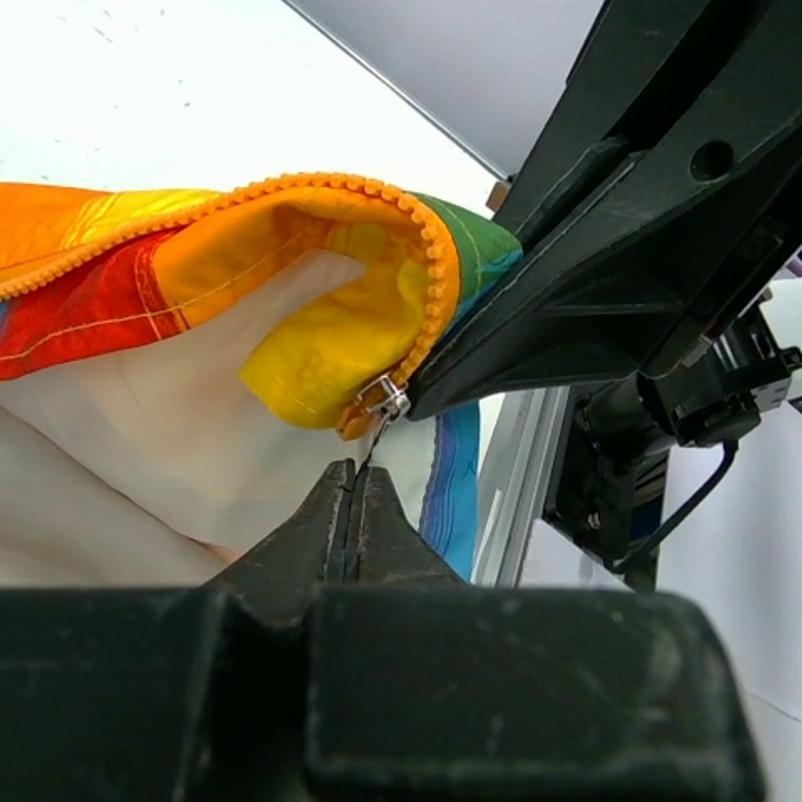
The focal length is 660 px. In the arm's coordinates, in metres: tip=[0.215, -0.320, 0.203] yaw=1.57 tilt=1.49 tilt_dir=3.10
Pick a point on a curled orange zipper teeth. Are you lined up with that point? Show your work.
Curled orange zipper teeth: at (281, 187)
Where the gripper would land if lowered straight down: (154, 655)
Offset right in the image ≈ -0.039 m, after correcting for the viewing angle (in raw pixels, the point is right of the landing spot)
Offset up in the image ≈ 0.036 m
Image right, in the arm's axes = (cos(yaw), sin(yaw)) = (cos(1.57), sin(1.57)) = (0.001, 1.000)
Image up, in the arm's axes = (-sin(yaw), cos(yaw)) = (-1.000, 0.001)
Move = offset right × image right + offset up × image up = -0.039 × (0.001, 1.000) + 0.036 × (-1.000, 0.001) = (-0.036, -0.039) m
Target = tip + move = (0.215, -0.320) + (-0.036, -0.039) = (0.179, -0.359) m
Distance to move = √((-0.036)² + (-0.039)²) = 0.053 m
Lined up (within 0.02 m)? 0.053 ≥ 0.02, so no
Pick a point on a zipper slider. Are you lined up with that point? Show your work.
Zipper slider: at (381, 400)
Where the gripper would land if lowered straight down: (154, 655)
Offset right in the image ≈ -0.004 m
Offset up in the image ≈ 0.011 m
Image right, in the arm's axes = (cos(yaw), sin(yaw)) = (cos(1.57), sin(1.57)) = (0.001, 1.000)
Image up, in the arm's axes = (-sin(yaw), cos(yaw)) = (-1.000, 0.001)
Move = offset right × image right + offset up × image up = -0.004 × (0.001, 1.000) + 0.011 × (-1.000, 0.001) = (-0.011, -0.004) m
Target = tip + move = (0.215, -0.320) + (-0.011, -0.004) = (0.204, -0.324) m
Distance to move = √((-0.011)² + (-0.004)²) = 0.012 m
Lined up (within 0.02 m)? 0.012 < 0.02, so yes
